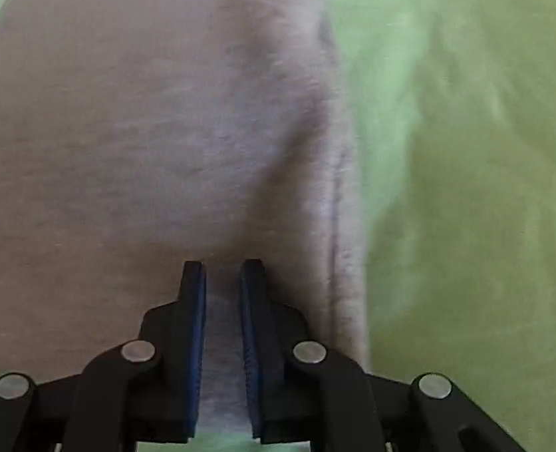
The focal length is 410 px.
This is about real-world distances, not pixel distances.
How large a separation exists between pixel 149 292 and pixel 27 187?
0.225ft

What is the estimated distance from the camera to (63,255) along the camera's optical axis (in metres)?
0.133

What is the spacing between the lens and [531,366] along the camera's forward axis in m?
0.094

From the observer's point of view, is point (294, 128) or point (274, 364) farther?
point (294, 128)

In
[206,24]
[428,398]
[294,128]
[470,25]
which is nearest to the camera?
[428,398]

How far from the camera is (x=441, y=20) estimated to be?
15.8 cm

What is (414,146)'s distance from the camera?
0.466ft

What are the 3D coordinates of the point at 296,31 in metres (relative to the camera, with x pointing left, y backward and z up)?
(-0.007, -0.117, 0.059)

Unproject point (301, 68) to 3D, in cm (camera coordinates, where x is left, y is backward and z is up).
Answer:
(-0.7, -11.1, 4.4)

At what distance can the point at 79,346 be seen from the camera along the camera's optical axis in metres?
0.128

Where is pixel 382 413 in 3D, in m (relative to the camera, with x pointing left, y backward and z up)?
(-0.021, -0.074, -0.037)

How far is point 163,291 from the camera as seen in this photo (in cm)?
12.2

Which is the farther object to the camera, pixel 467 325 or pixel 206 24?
pixel 206 24

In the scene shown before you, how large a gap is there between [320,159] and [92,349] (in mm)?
97

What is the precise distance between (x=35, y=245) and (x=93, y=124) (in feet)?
0.170

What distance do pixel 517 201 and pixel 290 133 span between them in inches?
3.03

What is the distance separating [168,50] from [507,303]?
13.7 centimetres

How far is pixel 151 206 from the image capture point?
124 mm

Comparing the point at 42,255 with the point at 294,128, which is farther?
the point at 42,255

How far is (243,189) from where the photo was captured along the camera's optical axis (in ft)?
0.376

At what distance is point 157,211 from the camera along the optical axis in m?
0.123

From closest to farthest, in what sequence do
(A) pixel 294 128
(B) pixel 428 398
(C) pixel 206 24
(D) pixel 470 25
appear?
(B) pixel 428 398 < (A) pixel 294 128 < (C) pixel 206 24 < (D) pixel 470 25

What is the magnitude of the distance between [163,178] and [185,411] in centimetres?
7.5
